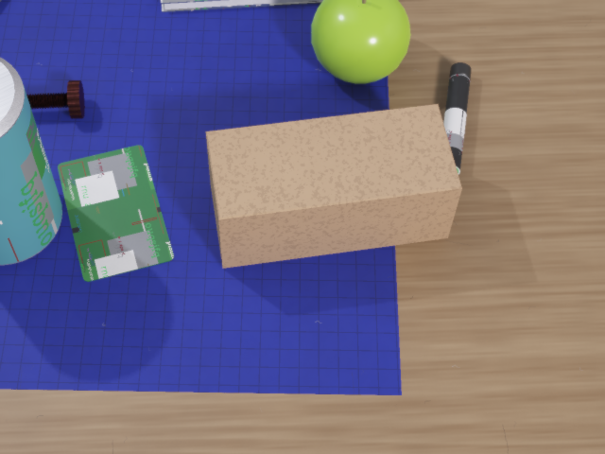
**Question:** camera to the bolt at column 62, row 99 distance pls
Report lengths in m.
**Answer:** It's 0.664 m away.

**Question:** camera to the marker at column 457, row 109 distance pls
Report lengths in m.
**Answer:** It's 0.671 m away.

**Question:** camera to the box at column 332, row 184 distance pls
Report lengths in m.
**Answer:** It's 0.587 m away.

